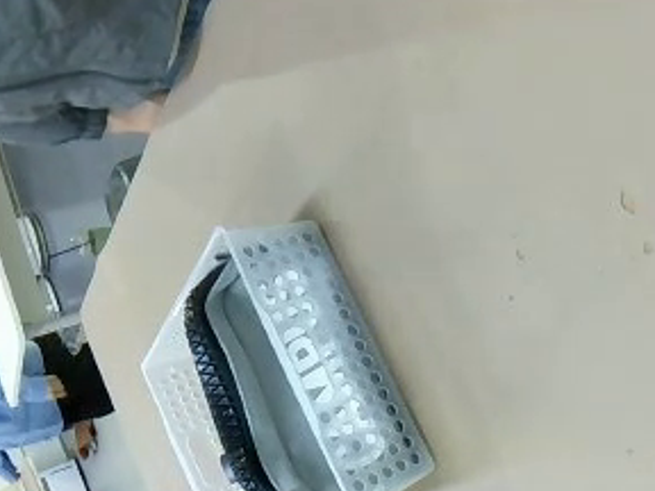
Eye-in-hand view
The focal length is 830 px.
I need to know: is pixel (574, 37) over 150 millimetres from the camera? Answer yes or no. Yes.
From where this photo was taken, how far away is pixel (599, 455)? About 376 millimetres.
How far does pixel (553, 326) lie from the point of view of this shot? About 383 millimetres.
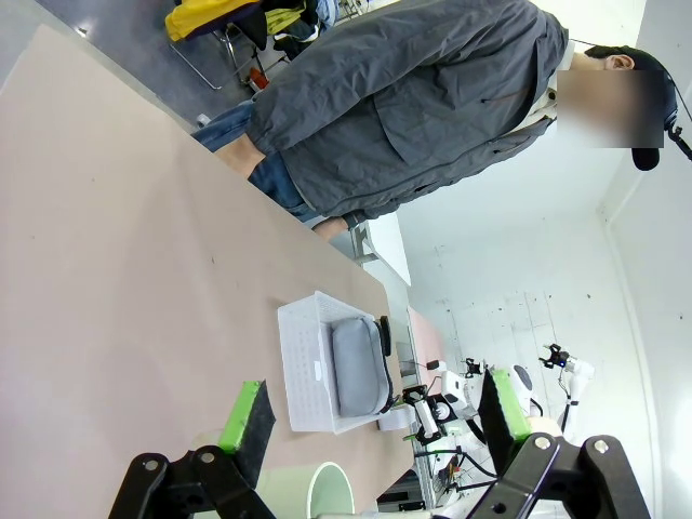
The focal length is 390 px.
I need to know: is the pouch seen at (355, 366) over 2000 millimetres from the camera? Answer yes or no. No.
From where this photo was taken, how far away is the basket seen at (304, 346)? About 569 millimetres.
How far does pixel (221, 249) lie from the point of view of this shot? About 504 millimetres.
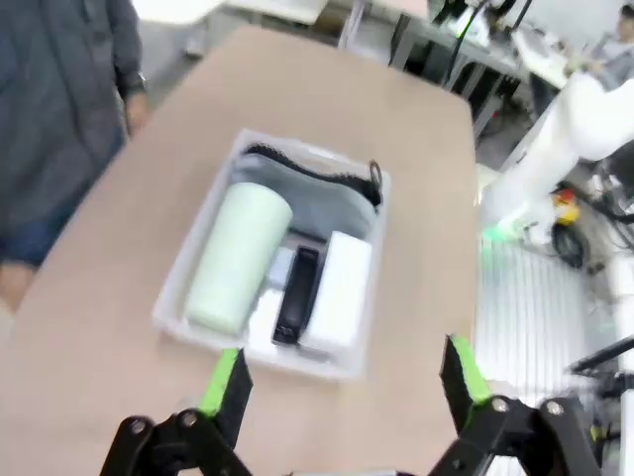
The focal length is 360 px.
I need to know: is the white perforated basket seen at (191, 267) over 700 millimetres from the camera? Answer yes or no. No.
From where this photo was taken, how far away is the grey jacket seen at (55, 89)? About 313 millimetres.
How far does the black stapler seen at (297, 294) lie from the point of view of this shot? About 413 millimetres.
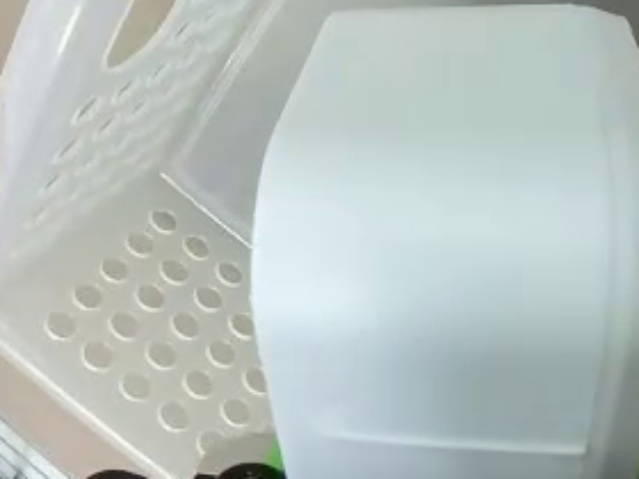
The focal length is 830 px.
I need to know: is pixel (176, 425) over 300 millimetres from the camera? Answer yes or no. No.
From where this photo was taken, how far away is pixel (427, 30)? About 112 millimetres.
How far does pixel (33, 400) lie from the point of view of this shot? About 381 millimetres.
